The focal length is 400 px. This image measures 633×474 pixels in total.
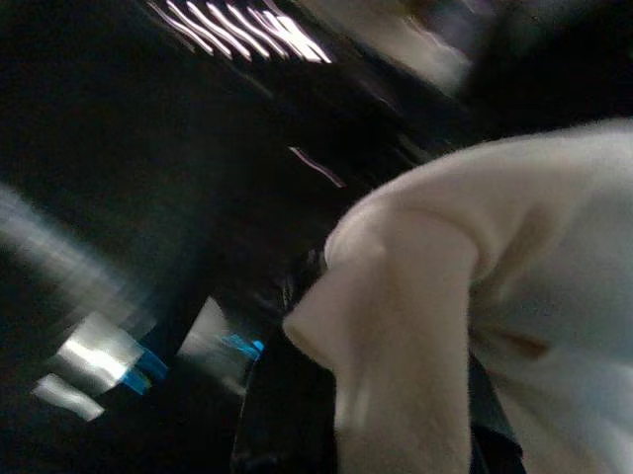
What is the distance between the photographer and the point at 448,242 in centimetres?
6.2

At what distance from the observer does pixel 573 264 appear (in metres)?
0.073

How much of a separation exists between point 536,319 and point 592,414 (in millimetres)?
27

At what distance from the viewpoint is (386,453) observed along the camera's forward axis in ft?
0.176

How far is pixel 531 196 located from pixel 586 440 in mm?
56

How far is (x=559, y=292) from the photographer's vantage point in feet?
0.249

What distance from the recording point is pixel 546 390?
8.3 centimetres

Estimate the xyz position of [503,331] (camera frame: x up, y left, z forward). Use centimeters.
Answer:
(-1.9, -3.7, 8.0)

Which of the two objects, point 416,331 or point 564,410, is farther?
point 564,410

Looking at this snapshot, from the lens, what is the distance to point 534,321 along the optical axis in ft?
0.259

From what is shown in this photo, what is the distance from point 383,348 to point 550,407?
51mm

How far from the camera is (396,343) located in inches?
2.27

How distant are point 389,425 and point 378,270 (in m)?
0.022

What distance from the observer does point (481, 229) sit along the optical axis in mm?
64

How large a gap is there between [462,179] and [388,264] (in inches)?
0.79

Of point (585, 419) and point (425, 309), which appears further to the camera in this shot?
point (585, 419)

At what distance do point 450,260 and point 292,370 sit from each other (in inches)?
1.15

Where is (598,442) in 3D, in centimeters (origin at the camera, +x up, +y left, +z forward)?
(-4.3, -5.8, 8.4)

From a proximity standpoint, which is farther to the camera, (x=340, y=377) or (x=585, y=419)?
(x=585, y=419)

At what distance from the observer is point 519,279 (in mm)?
74

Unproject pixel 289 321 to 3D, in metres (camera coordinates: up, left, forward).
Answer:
(-0.013, 0.005, 0.061)
